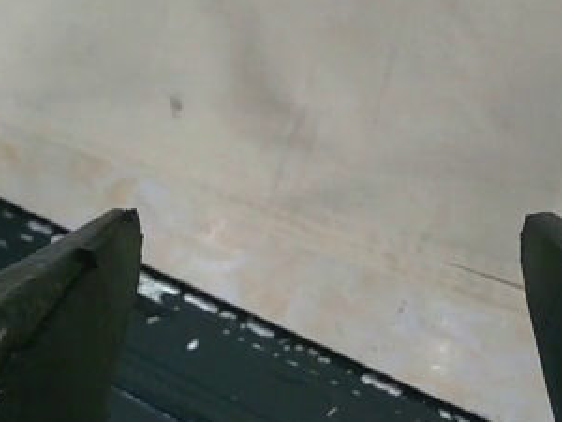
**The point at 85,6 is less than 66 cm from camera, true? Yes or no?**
yes

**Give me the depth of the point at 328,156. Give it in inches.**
The range from the camera to the point at 328,156 is 13.0 in.

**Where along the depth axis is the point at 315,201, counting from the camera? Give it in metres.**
From the lens, the point at 315,201 is about 0.338 m away.

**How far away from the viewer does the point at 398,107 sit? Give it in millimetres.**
The point at 398,107 sits 314 mm from the camera.

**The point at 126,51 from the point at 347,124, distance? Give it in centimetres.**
The straight-line distance between the point at 126,51 and the point at 347,124 is 12.4 cm.

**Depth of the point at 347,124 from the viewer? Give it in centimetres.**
Relative to the camera, the point at 347,124 sits at a depth of 32.6 cm.

